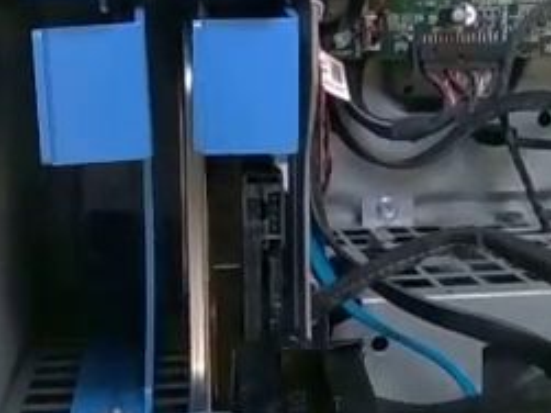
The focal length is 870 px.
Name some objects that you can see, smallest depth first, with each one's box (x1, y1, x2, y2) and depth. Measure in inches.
- black cable: [340, 99, 474, 143], 11.9 in
- black cable: [331, 99, 459, 171], 12.3 in

